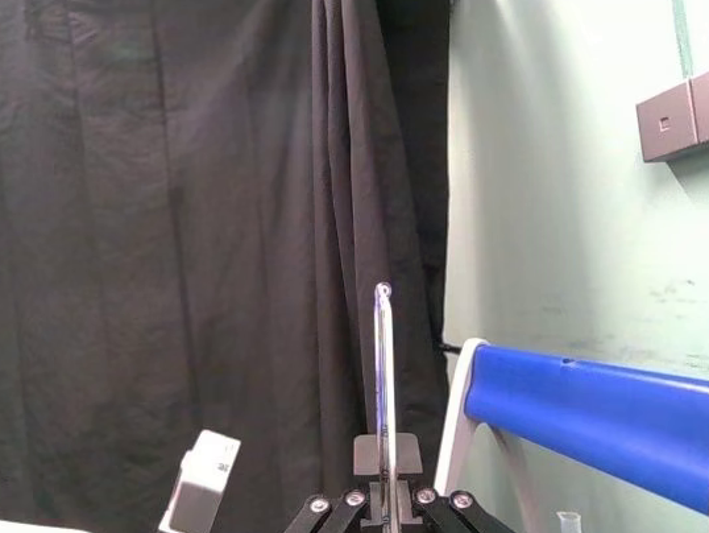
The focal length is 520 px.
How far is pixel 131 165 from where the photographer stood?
1175 mm

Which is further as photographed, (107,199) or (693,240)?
(107,199)

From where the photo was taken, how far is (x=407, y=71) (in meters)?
1.22

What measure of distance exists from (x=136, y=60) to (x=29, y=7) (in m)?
0.28

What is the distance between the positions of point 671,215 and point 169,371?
3.342 feet

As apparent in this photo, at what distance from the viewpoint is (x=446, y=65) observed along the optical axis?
1.25m

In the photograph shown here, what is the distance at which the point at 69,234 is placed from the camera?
3.816 feet

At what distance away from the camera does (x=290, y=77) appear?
47.93 inches

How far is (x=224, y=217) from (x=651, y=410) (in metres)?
1.02

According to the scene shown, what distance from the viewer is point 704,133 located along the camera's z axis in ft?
2.09

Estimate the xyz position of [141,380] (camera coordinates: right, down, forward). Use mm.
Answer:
(-478, 256, 1163)

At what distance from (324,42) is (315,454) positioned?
2.934ft

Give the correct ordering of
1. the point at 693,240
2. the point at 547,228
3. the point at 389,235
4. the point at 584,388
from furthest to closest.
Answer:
the point at 547,228
the point at 389,235
the point at 693,240
the point at 584,388

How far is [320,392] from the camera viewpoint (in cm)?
104.1

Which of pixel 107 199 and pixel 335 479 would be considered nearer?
pixel 335 479

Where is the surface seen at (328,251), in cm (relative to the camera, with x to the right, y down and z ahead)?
(-5.2, -3.1, 105.5)

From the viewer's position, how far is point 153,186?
3.858 feet

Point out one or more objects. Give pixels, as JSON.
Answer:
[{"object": "rod", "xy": [382, 388]}]
